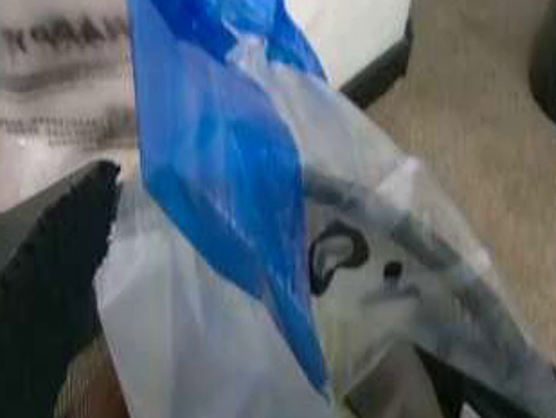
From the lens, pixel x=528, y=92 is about 30.8 in away.
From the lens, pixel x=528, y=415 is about 7.4 in away.
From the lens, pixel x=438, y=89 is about 30.9 in away.
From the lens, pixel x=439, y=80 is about 31.2 in away.
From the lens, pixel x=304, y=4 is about 22.3 in away.
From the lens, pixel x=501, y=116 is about 29.9 in away.
